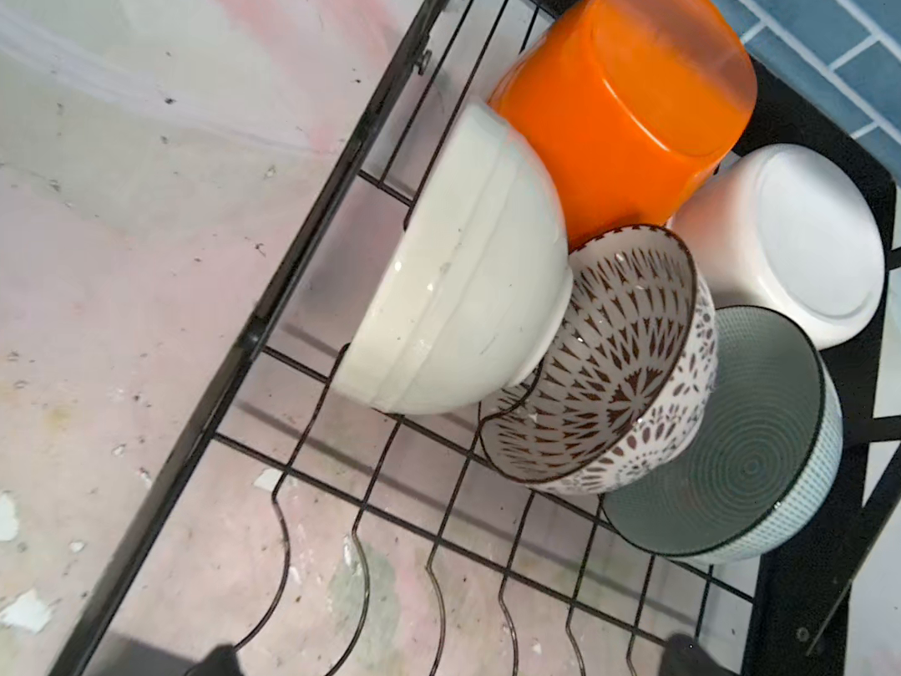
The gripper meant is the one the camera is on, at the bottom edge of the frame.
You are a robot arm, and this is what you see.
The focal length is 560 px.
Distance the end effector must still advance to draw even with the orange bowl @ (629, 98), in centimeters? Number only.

18.4

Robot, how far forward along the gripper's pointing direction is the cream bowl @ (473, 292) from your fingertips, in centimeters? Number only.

10.2

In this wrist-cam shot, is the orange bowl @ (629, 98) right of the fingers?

yep

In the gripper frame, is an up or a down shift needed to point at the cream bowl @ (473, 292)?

up

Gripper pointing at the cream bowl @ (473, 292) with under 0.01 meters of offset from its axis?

nope

